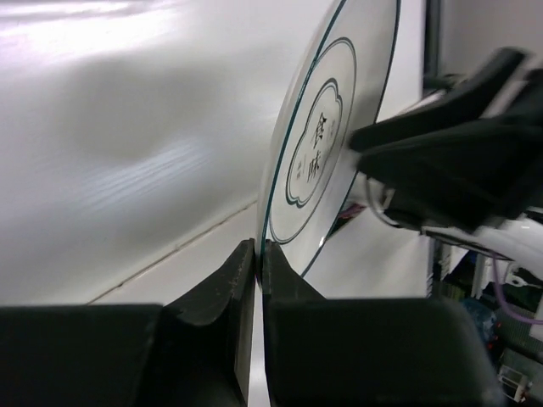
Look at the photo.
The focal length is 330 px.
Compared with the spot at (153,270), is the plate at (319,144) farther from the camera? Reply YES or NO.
NO
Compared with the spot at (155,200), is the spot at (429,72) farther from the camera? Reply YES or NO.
YES
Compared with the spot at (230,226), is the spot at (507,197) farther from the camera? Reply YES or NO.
NO
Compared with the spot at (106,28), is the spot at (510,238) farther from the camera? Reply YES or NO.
YES
